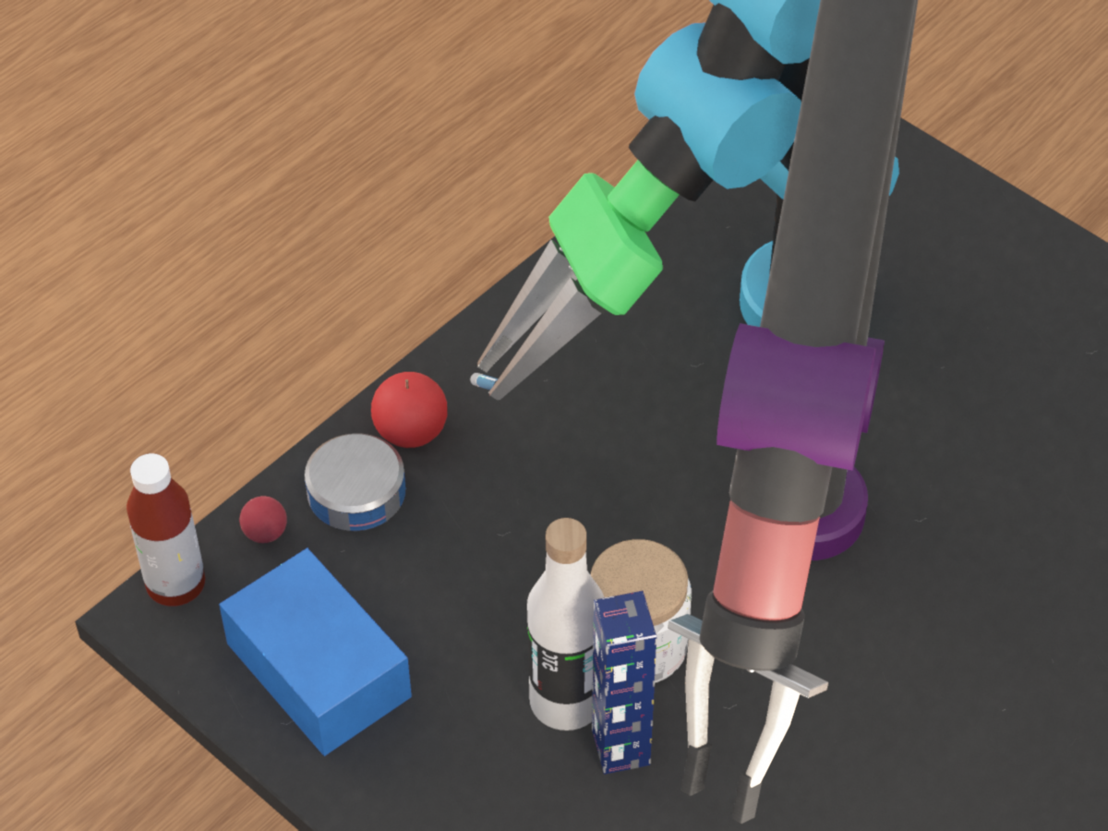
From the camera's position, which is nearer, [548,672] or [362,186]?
[548,672]

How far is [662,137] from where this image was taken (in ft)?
6.165

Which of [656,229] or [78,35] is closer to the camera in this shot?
[656,229]

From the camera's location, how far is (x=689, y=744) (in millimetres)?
1554

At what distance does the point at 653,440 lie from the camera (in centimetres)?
212.3

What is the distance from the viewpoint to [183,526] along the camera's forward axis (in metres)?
1.946

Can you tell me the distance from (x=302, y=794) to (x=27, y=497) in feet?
3.618

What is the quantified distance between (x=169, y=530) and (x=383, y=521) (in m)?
0.207

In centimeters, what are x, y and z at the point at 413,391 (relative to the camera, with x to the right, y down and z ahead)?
(-12.2, -2.0, 208.0)

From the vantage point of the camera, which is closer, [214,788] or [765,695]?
[765,695]

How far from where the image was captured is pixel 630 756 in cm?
190.3

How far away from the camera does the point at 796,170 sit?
4.848 ft

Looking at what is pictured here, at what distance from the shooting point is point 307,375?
3.014 metres

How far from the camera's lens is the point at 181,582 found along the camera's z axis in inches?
78.51

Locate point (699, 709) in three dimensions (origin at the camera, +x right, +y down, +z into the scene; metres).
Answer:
(0.094, 0.189, 1.547)

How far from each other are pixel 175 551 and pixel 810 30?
658 mm

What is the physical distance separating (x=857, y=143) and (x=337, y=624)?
2.220 ft

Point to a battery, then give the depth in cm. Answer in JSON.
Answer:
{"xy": [483, 380], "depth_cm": 196.8}
